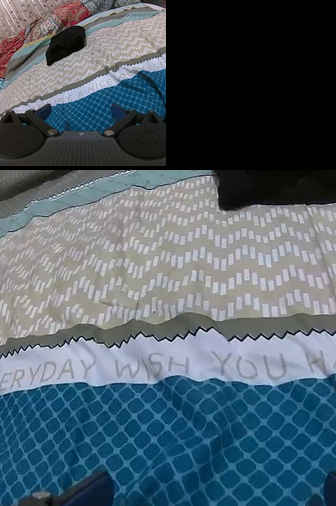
Prompt: How much extra distance from the camera does the surface at (58, 233) have compared with the patterned bedspread at (214, 276)? Answer in a sentence.
Response: Subtracting the depth of the patterned bedspread at (214, 276) from that of the surface at (58, 233) gives 14.1 cm.

Prompt: Order the surface at (49, 351) and the surface at (120, 412) by distance to the camera: which is closest? Answer in a sentence.
Response: Between the surface at (49, 351) and the surface at (120, 412), the one that comes first in depth is the surface at (120, 412).

Prompt: The surface at (58, 271) vs the surface at (279, 249): is the first one farther from the camera?
Response: yep

Prompt: nearer the camera? the surface at (243, 243) or the surface at (303, 443)
Answer in a sentence.
Response: Of the surface at (243, 243) and the surface at (303, 443), the one in front from the camera's view is the surface at (303, 443).

Prompt: Please determine how far apart the surface at (279, 249) and the surface at (303, 443) are. Answer in a sentence.
Response: The estimated distance from the surface at (303, 443) to the surface at (279, 249) is 18.8 cm.

Prompt: Distance of the surface at (49, 351) relative to the patterned bedspread at (214, 276)? Answer in a sentence.
Response: The estimated distance from the surface at (49, 351) to the patterned bedspread at (214, 276) is 15.5 cm.

